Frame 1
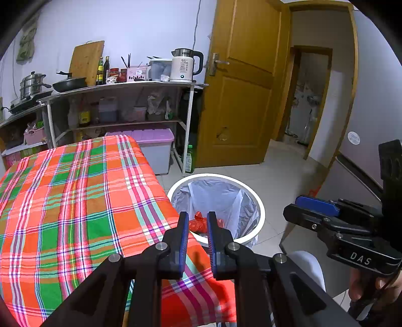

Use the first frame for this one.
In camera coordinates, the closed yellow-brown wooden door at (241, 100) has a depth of 1.151m.
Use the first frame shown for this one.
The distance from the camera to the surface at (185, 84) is 0.822m.
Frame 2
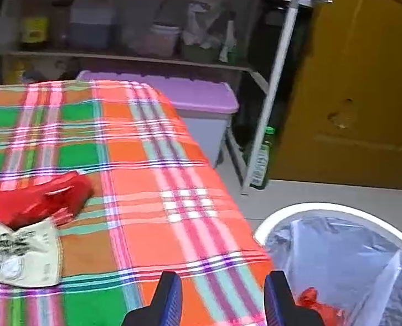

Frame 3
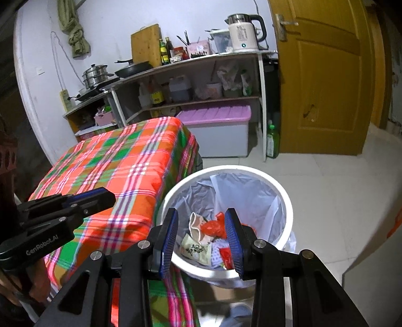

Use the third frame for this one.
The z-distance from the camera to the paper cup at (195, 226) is 0.367m.
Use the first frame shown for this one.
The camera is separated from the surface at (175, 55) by 0.749m.
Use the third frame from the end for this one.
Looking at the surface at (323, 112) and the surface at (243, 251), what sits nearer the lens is the surface at (243, 251).
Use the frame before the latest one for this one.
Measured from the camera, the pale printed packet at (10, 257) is 0.214m away.
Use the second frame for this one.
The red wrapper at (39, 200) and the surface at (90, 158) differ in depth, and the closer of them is the red wrapper at (39, 200).
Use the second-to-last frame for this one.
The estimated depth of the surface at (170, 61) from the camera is 1.184m.
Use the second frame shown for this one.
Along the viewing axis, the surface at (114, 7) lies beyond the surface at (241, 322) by 0.907m.
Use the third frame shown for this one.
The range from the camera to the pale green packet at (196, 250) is 0.314m.
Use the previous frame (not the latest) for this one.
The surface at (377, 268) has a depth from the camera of 0.400m.
